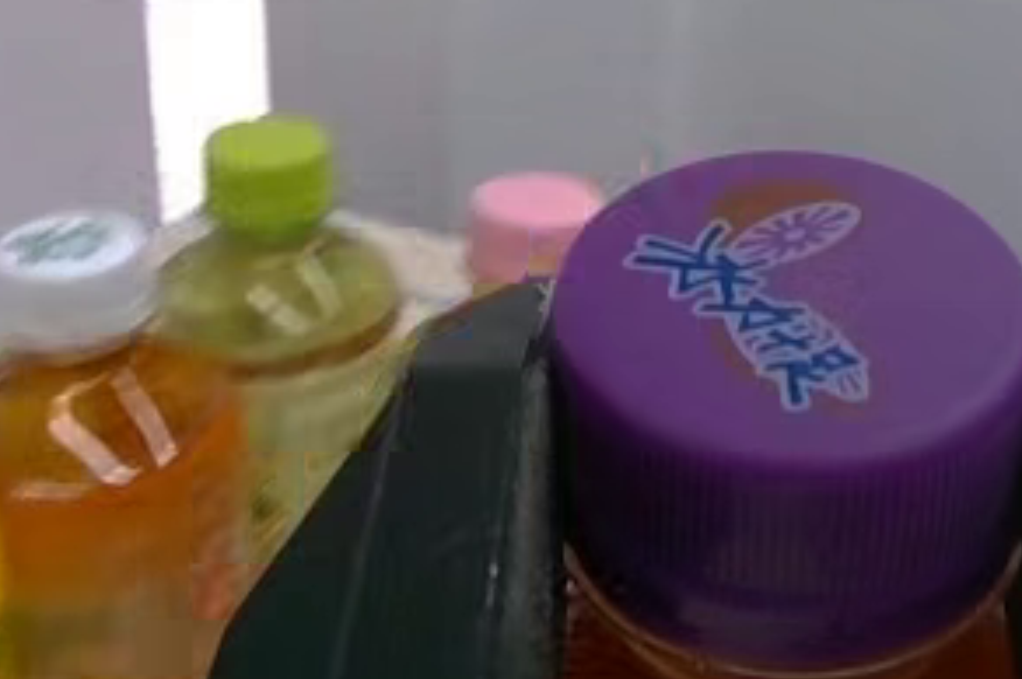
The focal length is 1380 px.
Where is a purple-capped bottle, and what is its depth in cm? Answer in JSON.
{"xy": [799, 344], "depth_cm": 8.1}
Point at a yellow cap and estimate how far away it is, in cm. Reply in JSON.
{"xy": [271, 187], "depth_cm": 32.4}
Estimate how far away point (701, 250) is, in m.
0.090
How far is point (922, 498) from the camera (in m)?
0.075
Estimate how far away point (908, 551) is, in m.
0.076
